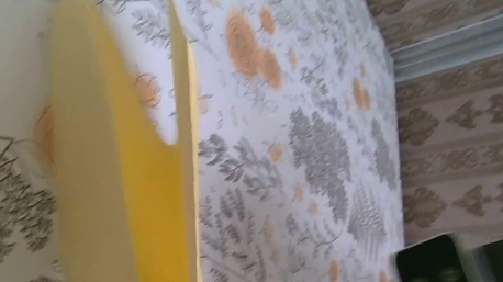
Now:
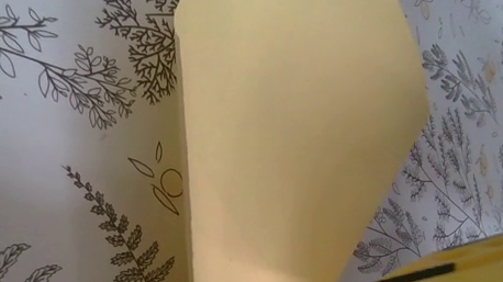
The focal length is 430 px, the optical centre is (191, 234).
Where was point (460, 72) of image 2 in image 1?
[243, 156]
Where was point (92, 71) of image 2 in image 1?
out of view
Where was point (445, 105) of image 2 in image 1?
[224, 186]
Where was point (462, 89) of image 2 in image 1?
[245, 170]
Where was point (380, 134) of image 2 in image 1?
hidden
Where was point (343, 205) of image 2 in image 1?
out of view
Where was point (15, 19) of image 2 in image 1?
out of view
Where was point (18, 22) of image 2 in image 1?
out of view
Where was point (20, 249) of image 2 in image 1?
out of view
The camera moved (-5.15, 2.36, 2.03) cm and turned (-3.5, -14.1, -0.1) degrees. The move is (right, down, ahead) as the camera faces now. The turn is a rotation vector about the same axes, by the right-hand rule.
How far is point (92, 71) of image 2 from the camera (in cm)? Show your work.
In image 1: out of view, so can't triangulate
Estimated depth ≈ 9.8 cm
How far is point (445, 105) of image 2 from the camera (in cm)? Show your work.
In image 1: (224, 186)
Lens distortion: small
Without the rotation = (224, 186) rotated by (3.5, 14.1, 0.1) degrees = (336, 156)
Shift in x = 336 - 445 = -109 px
Pixels from centre = 336 - 191 = 145 px
Depth = (focal length × move right - pixels from centre × move ahead) / shift = (430 × (-5.15) - 145 × 2.03) / (-109) = (-2214.5 - 294.35) / (-109) = -2508.85 / (-109) = 23.0 cm
